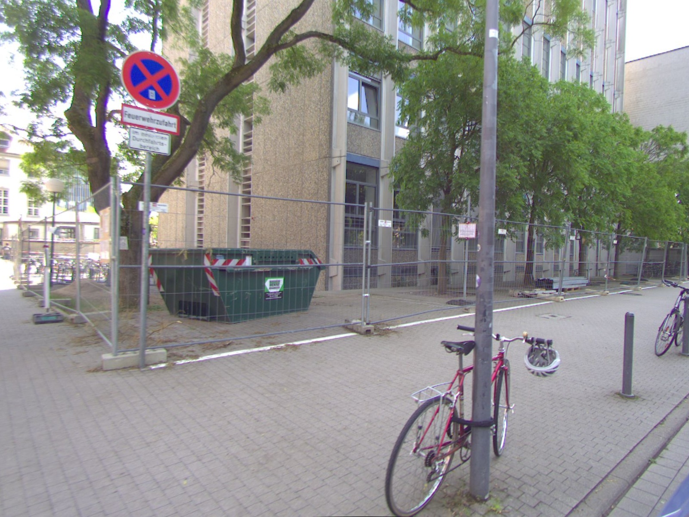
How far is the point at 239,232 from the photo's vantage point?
73.7ft

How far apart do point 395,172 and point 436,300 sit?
12.9 ft

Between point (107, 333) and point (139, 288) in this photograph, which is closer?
point (107, 333)

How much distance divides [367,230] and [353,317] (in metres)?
1.91

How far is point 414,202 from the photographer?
11765mm

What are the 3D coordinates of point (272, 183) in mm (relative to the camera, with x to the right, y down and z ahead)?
(-3287, -3346, 19877)

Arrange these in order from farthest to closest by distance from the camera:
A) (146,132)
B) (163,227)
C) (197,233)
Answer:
(163,227), (197,233), (146,132)

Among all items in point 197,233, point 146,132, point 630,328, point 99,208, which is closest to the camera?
point 146,132

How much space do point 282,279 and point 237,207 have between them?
15.1 meters

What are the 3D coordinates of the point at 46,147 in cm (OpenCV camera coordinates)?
(-982, -354, 1462)

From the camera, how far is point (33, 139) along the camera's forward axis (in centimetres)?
1434

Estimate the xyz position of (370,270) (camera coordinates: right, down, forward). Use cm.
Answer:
(43, 18, 683)

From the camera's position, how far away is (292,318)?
7.74 metres

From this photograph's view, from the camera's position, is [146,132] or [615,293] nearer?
[146,132]

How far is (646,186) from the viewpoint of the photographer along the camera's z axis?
17.1m

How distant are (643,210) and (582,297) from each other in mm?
8032

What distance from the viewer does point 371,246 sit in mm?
6721

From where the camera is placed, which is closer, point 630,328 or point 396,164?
point 630,328

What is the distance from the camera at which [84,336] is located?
6.31 meters

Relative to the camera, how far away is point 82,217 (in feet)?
222

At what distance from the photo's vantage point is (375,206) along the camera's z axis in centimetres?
667

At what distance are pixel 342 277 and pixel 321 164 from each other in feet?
14.5

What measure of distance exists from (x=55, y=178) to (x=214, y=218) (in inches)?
315
